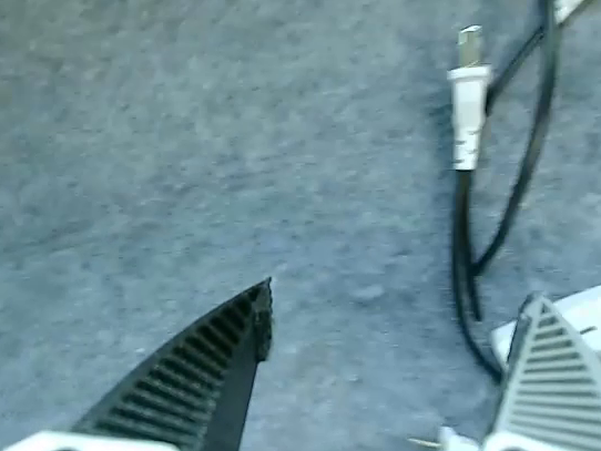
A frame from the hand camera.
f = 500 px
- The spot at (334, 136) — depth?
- 21.9 cm
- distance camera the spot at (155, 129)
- 23.4 cm
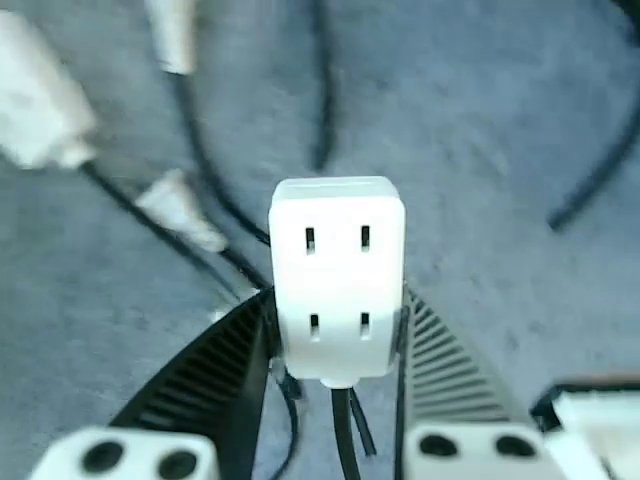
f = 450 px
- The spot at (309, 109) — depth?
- 18.3 cm
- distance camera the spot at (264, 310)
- 12.1 cm
